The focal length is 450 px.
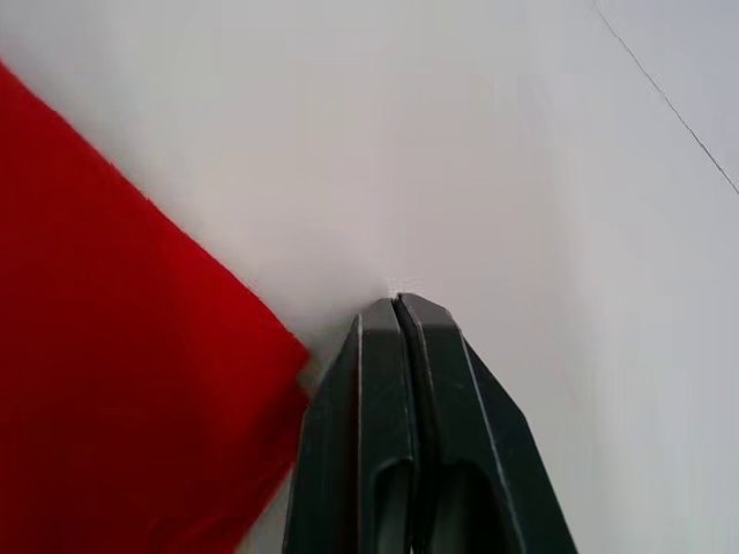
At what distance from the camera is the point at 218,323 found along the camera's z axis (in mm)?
80

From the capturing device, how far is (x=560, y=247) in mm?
126

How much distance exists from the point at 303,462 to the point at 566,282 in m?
0.095

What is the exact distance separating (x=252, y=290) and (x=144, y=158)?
0.032 meters

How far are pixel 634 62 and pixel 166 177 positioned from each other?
0.176m

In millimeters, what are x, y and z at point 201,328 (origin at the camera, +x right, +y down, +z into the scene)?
(-29, 9, 78)

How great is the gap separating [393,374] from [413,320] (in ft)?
0.041

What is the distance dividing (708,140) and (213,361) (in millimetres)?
204

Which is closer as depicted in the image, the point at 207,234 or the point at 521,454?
the point at 521,454

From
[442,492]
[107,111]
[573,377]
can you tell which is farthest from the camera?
[573,377]

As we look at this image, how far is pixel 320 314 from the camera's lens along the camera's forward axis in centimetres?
9.7

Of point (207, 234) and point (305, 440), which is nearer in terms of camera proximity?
point (305, 440)

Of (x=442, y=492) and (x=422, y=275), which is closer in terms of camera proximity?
(x=442, y=492)

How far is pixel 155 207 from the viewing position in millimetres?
85

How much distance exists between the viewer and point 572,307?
0.407 feet

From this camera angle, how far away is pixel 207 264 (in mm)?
87

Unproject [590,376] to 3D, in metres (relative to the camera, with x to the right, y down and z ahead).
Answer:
(0.061, 0.027, 0.122)

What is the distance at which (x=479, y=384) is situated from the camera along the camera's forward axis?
65 mm

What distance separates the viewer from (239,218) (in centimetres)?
9.1

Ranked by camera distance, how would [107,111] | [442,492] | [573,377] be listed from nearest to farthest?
1. [442,492]
2. [107,111]
3. [573,377]

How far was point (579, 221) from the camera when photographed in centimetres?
12.9

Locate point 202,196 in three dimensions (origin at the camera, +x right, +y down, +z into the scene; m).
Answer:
(-0.033, -0.016, 0.088)

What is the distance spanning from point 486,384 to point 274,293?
0.048 metres
